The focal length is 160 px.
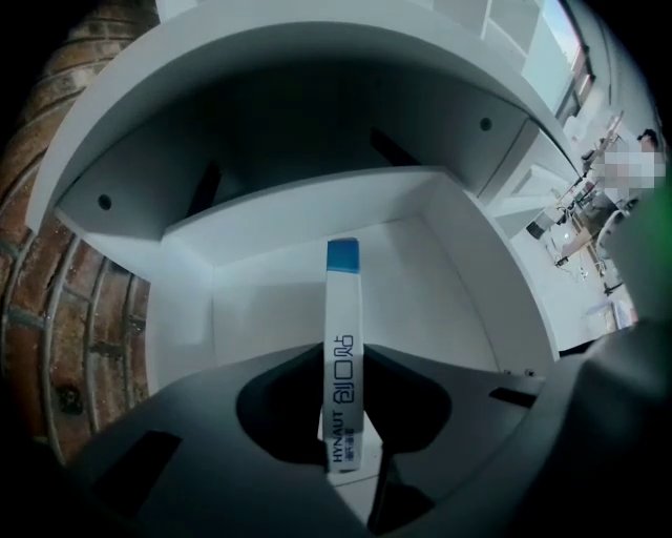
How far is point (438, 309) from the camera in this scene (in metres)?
0.158

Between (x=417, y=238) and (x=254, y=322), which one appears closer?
(x=254, y=322)

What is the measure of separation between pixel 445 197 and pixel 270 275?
224mm

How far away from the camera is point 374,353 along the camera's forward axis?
0.079 metres

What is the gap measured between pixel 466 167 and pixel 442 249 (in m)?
0.109

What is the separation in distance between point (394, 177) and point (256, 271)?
18.0 cm

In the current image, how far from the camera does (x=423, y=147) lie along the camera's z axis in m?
0.153

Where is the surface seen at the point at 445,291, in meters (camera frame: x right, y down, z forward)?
(0.127, 0.027, 0.166)

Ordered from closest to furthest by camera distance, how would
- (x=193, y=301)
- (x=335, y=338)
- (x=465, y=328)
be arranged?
(x=335, y=338), (x=193, y=301), (x=465, y=328)

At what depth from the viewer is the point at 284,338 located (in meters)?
0.144

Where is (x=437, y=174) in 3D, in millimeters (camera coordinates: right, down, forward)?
(116, -110, 152)

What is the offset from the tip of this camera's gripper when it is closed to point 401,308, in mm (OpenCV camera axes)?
(59, -12, 49)

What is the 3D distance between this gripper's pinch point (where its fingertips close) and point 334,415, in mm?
50

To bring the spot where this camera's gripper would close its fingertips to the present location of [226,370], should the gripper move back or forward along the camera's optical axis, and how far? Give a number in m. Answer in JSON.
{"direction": "back", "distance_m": 0.053}

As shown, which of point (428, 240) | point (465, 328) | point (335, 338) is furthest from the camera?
point (428, 240)

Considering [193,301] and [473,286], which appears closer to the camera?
[193,301]

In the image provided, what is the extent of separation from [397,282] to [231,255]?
188 mm

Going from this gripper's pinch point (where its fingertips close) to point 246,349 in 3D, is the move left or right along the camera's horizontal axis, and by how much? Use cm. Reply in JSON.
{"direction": "left", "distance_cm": 10.1}

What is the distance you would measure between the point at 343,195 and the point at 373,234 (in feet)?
0.211

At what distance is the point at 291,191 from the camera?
0.129 metres

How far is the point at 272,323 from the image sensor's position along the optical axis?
0.491ft

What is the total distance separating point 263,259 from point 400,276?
15.8cm

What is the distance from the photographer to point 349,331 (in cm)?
8.8

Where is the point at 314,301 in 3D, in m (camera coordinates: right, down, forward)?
(-0.024, 0.033, 0.160)

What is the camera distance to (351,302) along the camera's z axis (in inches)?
3.72

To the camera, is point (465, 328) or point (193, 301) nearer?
point (193, 301)

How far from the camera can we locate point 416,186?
158 mm
